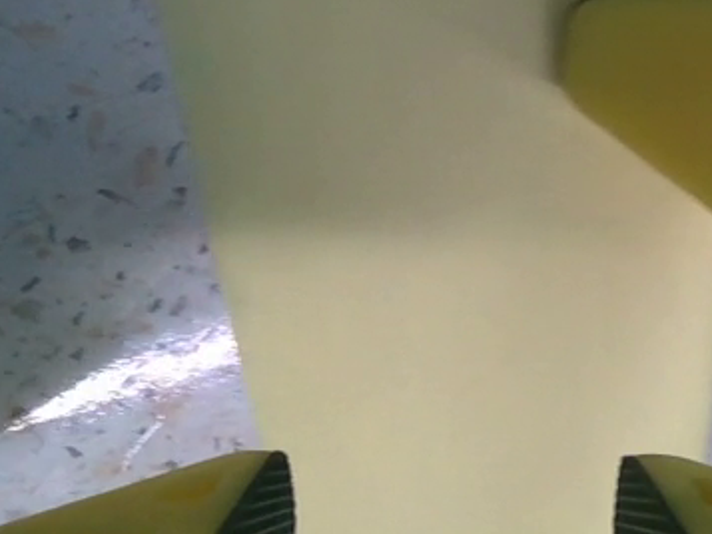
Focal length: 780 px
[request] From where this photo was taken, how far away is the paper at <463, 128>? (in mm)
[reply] About 132 mm
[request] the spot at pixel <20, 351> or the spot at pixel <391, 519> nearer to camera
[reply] The spot at pixel <20, 351>
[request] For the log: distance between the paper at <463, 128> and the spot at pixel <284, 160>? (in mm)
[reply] About 33 mm
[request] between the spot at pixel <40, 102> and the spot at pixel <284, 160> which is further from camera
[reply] The spot at pixel <284, 160>
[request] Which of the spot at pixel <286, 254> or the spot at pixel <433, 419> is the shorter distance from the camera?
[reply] The spot at pixel <286, 254>
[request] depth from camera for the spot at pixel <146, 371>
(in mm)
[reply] About 117 mm
